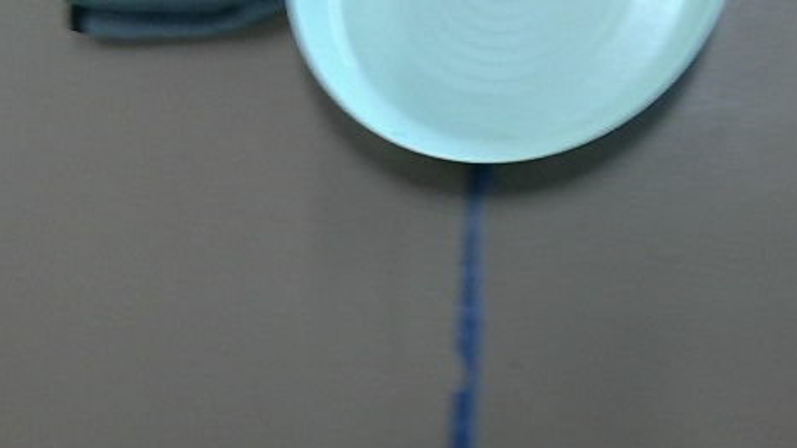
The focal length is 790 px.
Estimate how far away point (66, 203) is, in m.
0.37
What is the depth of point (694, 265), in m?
0.33
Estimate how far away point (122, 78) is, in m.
0.38
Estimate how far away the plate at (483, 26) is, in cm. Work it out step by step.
Real size ≈ 17.7 cm
Edge pixels: (292, 26), (711, 26)
Apparent size = 711 - 292 = 419 px
Depth = focal length · real size / apparent size = 790 · 17.7 / 419 = 33.4 cm
